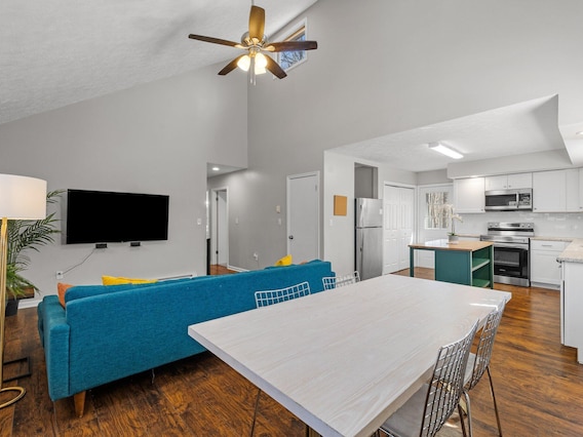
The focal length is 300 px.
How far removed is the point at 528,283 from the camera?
5.04 m

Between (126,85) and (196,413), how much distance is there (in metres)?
4.69

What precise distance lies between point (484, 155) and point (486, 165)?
38 cm

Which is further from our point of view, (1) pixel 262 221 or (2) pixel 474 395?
(1) pixel 262 221

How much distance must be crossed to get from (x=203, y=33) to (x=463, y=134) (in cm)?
372

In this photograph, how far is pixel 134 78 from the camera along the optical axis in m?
4.49

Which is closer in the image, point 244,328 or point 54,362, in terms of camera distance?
point 244,328

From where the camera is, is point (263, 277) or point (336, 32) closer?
point (263, 277)

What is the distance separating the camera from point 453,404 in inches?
45.4

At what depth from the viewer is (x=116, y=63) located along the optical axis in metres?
3.59

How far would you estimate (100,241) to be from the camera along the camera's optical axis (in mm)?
4595

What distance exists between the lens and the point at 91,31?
8.70 ft

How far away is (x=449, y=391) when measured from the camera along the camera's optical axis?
117 cm

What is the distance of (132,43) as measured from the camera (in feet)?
10.8

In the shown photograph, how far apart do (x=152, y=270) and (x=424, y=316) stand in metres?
4.72

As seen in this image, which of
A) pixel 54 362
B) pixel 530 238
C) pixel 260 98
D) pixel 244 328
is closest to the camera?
pixel 244 328

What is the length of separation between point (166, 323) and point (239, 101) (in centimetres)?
524

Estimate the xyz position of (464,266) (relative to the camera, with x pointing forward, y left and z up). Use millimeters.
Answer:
(3820, -2213, -610)

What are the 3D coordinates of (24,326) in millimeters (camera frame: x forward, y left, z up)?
(3417, 2973, -1206)

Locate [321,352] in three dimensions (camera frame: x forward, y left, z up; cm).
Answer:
(113, -11, -50)

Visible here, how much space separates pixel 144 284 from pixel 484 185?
19.9 ft

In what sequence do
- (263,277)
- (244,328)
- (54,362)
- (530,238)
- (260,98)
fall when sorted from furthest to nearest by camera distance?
(260,98) → (530,238) → (263,277) → (54,362) → (244,328)

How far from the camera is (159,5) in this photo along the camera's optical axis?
2.83 m
